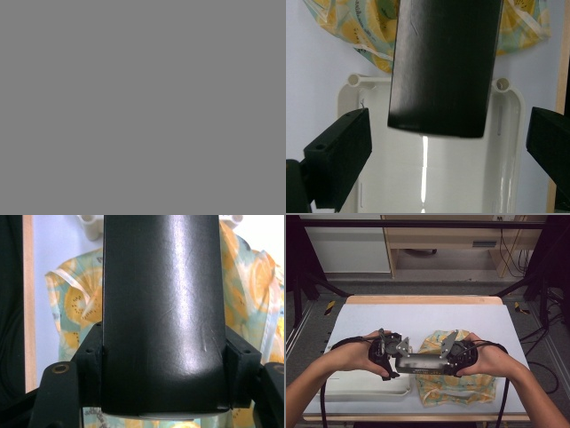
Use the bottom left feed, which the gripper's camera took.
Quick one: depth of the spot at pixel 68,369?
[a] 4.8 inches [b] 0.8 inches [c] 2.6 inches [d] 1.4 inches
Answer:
c
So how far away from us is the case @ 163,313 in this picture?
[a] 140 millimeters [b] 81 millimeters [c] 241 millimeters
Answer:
b
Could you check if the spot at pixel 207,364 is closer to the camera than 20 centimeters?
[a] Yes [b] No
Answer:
a
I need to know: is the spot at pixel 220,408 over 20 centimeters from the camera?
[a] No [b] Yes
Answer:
a
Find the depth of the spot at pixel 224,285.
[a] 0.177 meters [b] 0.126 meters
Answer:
a
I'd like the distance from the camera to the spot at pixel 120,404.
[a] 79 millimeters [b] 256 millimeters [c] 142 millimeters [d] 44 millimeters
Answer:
a
